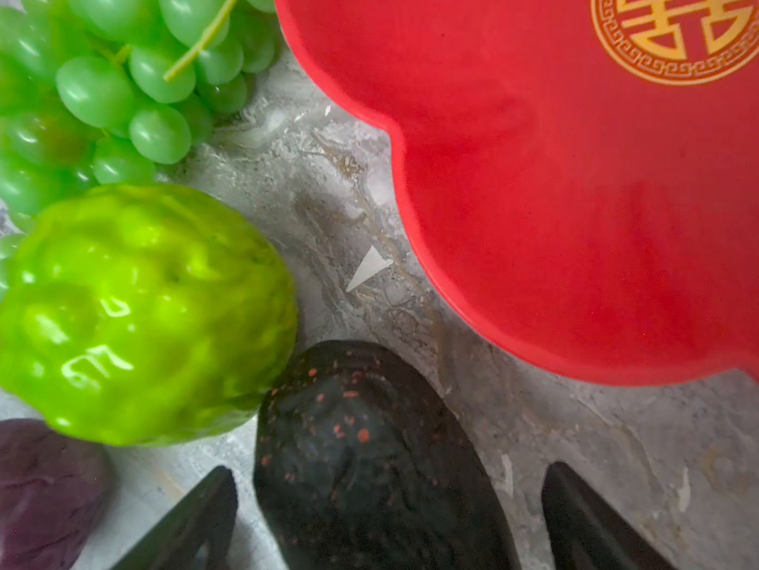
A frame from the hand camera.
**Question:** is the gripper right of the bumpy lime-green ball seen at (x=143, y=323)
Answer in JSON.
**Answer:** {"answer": true}

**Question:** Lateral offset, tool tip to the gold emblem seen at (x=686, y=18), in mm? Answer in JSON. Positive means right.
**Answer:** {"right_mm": 105}

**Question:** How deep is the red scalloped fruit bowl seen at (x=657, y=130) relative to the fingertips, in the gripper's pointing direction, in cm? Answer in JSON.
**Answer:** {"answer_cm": 6.8}

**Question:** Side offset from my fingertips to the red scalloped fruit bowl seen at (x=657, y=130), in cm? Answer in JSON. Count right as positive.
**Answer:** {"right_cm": 9.4}

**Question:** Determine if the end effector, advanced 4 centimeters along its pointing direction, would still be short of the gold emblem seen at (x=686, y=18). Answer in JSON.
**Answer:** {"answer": true}

